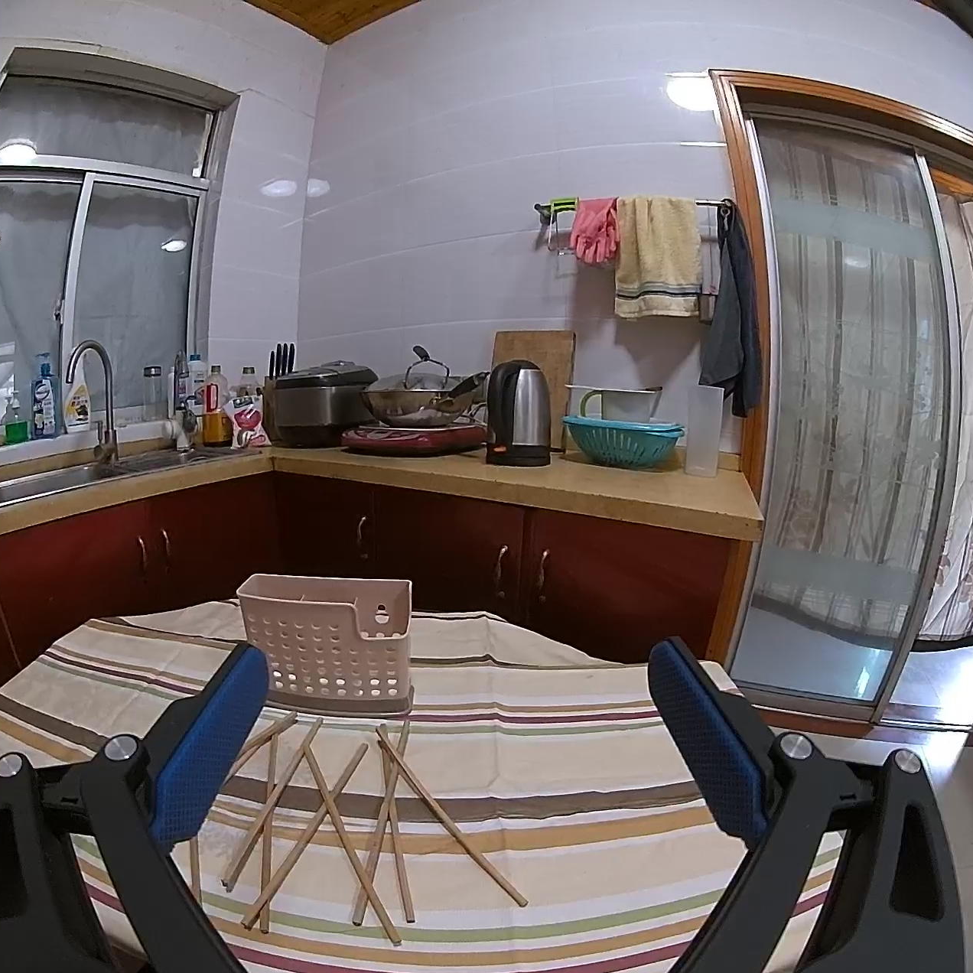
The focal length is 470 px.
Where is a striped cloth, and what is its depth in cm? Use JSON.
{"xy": [545, 747], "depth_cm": 44.5}
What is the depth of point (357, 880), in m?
0.282
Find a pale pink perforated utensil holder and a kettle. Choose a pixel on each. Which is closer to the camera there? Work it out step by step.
Pale pink perforated utensil holder: pixel (333, 640), depth ≈ 46.5 cm
Kettle: pixel (520, 408), depth ≈ 98.2 cm
Depths: 46.5 < 98.2
Closer to the camera: pale pink perforated utensil holder
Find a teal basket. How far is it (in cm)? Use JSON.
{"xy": [613, 444], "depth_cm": 102.4}
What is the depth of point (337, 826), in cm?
33.3
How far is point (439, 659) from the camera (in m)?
0.628
